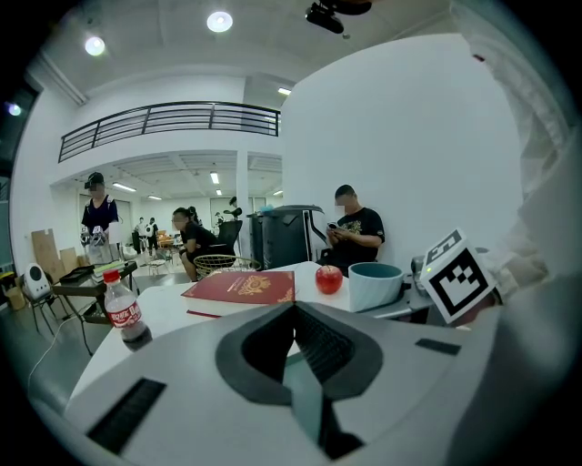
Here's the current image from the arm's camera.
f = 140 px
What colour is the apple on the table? Red
camera to the spot at pixel (375, 285) distance pls
Use a full sentence. In this image, the depth of the spot at pixel (375, 285) is roughly 155 mm.
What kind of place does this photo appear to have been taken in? A large indoor workspace with white walls and an upper level with a railing.
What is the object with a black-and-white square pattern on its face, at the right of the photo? A cube with a printed marker
